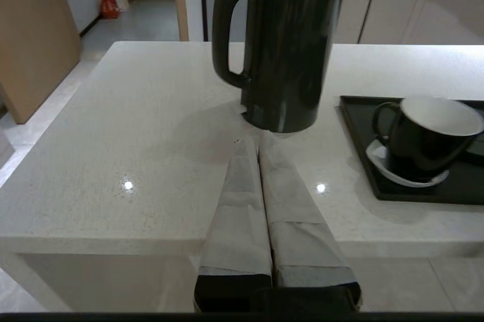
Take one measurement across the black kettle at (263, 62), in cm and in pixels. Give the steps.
Physical size ≈ 16.5 cm
Edges: (213, 62), (326, 62)
Apparent size = 326 - 213 = 113 px
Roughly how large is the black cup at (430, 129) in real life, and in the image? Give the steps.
Physical size ≈ 9.8 cm
Edges: (418, 96), (444, 169)
Apparent size = sqrt((444 - 418)^2 + (169 - 96)^2) = 77 px
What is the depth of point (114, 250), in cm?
35.1
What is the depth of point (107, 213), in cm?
35.9
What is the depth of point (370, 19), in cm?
174.8
